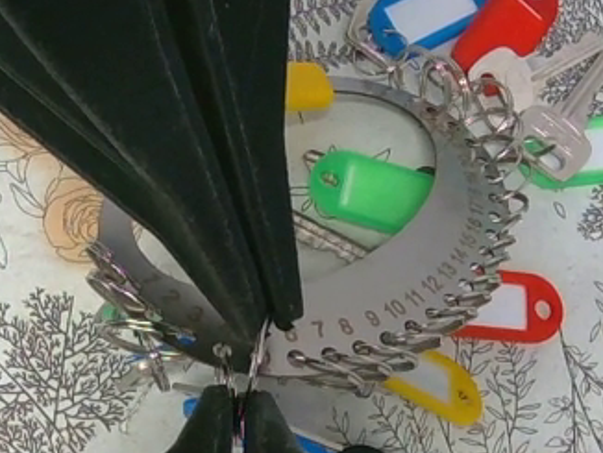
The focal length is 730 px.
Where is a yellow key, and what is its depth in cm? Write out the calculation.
Pixel: (307, 87)
Edges: (309, 63), (309, 110)
Span in the image = 110 - 63 = 47 px
True span ≈ 1.5 cm
Depth = focal length * true span / span in the image = 730 * 1.5 / 47 = 23.3 cm
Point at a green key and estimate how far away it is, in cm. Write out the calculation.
Pixel: (357, 189)
Edges: (359, 223), (377, 159)
Span in the image = sqrt((377 - 359)^2 + (223 - 159)^2) = 66 px
True span ≈ 2.0 cm
Depth = focal length * true span / span in the image = 730 * 2.0 / 66 = 22.1 cm
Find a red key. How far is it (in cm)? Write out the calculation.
Pixel: (518, 13)
Edges: (483, 7), (536, 47)
Span in the image = sqrt((536 - 483)^2 + (47 - 7)^2) = 66 px
True span ≈ 2.1 cm
Depth = focal length * true span / span in the image = 730 * 2.1 / 66 = 23.2 cm
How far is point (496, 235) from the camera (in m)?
0.185
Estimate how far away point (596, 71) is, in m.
0.234
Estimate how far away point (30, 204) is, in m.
0.214
